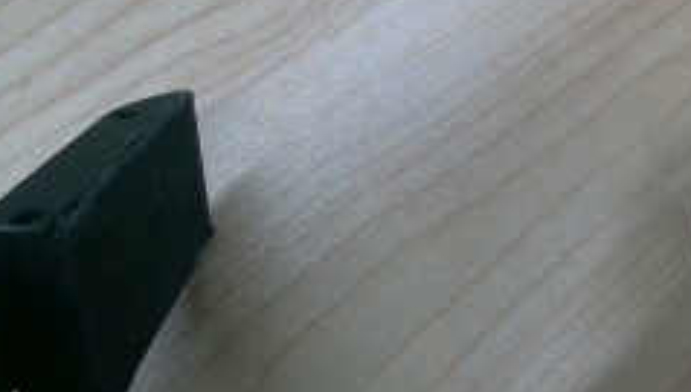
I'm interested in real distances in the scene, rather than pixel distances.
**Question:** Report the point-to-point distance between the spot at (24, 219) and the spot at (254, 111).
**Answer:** approximately 4.9 centimeters

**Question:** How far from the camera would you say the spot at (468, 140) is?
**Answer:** approximately 10.6 centimeters

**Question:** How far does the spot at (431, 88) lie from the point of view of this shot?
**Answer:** approximately 11.0 centimeters

